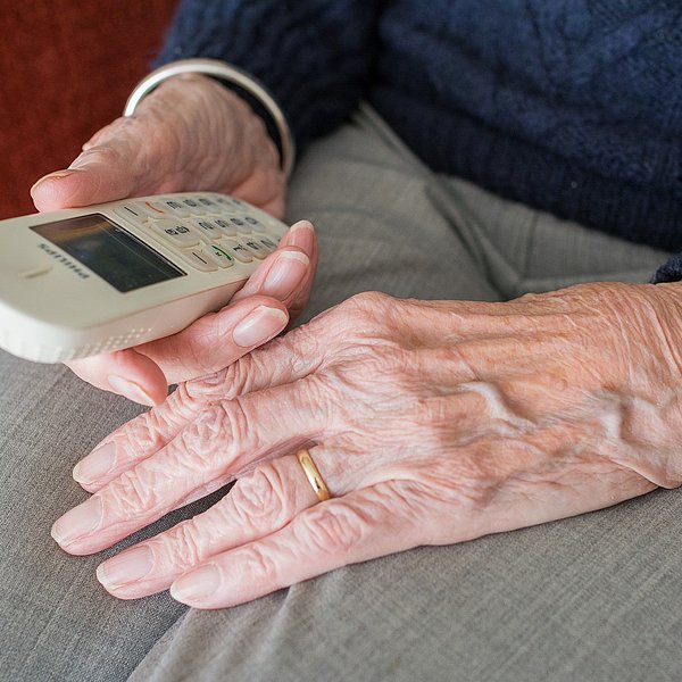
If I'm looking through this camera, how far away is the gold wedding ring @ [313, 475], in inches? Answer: 15.9 inches.
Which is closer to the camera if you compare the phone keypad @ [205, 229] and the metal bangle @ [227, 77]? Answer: The phone keypad.
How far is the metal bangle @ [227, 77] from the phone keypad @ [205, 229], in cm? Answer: 14.3 centimeters.
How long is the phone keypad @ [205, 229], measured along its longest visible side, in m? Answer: 0.058 meters.
